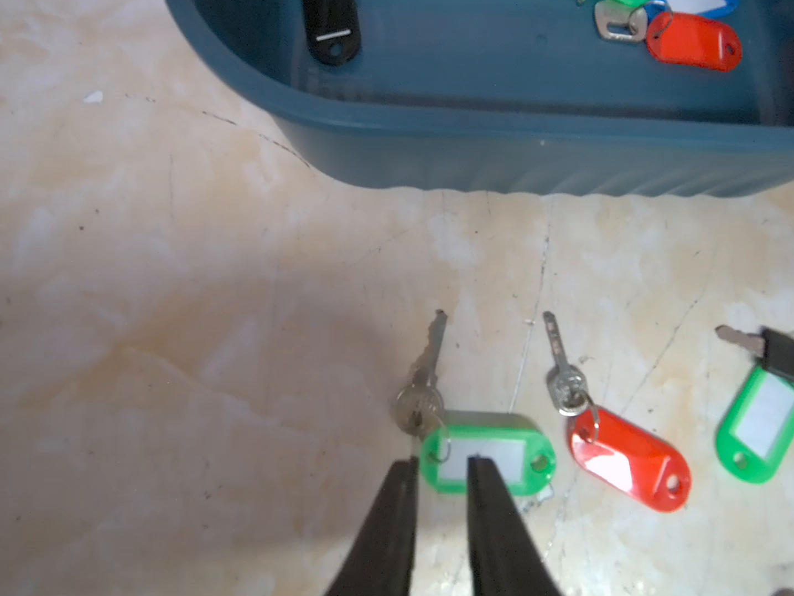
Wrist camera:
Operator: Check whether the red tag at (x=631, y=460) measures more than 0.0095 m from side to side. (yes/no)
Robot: yes
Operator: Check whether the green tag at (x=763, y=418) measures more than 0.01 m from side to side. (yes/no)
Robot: yes
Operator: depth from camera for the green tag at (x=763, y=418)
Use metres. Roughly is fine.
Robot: 0.15 m, roughly.
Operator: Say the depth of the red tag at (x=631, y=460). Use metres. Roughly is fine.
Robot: I'd say 0.14 m.
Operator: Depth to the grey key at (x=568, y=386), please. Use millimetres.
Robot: The grey key at (x=568, y=386) sits about 143 mm away.
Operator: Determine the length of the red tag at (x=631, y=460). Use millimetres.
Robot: Maybe 49 mm.
